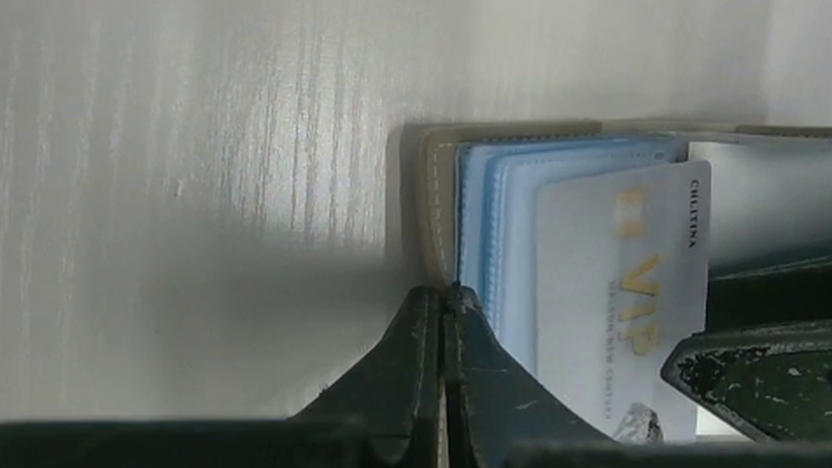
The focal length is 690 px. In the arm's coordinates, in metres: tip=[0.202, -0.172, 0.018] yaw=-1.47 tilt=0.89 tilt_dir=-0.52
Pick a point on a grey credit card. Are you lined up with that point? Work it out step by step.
Grey credit card: at (624, 237)
Going straight down, the gripper lands at: (426, 297)
Error right in the image: about 0.047 m
Error up in the image: about 0.010 m
Image right, in the arm's axes = (cos(yaw), sin(yaw)) = (cos(-1.47), sin(-1.47)) = (0.101, -0.995)
Image up, in the arm's axes = (-sin(yaw), cos(yaw)) = (0.995, 0.101)
Move = error right * image right + error up * image up = 0.047 * (0.101, -0.995) + 0.010 * (0.995, 0.101) = (0.015, -0.046) m
New position = tip + move = (0.202, -0.172) + (0.015, -0.046) = (0.217, -0.218) m
Distance to move = sqrt(0.015^2 + (-0.046)^2) = 0.048 m
Lined up (within 0.02 m)? 0.048 >= 0.02, so no
